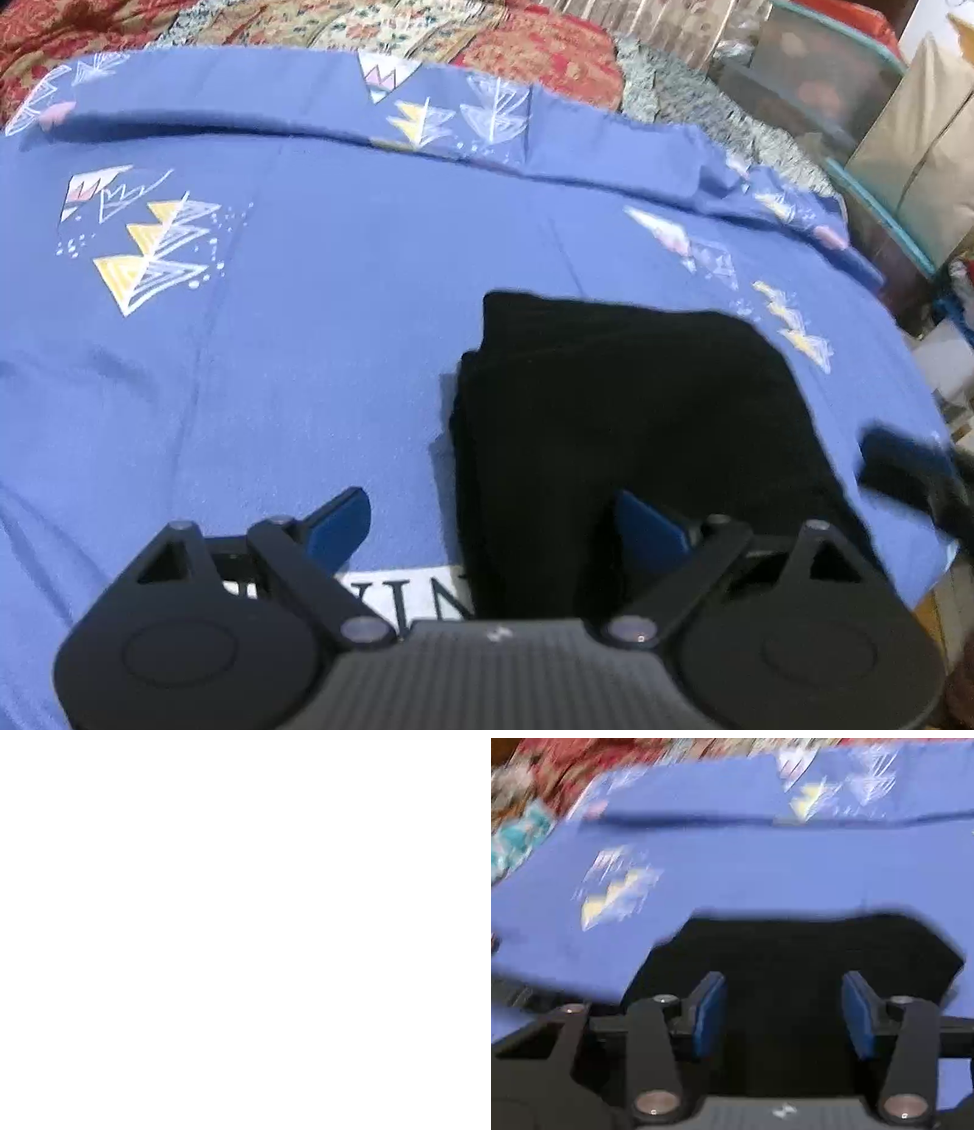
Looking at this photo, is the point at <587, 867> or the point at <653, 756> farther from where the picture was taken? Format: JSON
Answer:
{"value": "point at <653, 756>"}
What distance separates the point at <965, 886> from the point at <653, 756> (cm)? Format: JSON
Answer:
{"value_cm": 83.7}
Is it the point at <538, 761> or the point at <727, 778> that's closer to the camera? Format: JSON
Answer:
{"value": "point at <727, 778>"}
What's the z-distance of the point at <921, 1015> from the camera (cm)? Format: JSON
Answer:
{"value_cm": 9.2}
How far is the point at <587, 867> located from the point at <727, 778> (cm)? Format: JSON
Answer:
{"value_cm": 29.5}
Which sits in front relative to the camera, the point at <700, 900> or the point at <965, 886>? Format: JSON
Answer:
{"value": "point at <965, 886>"}
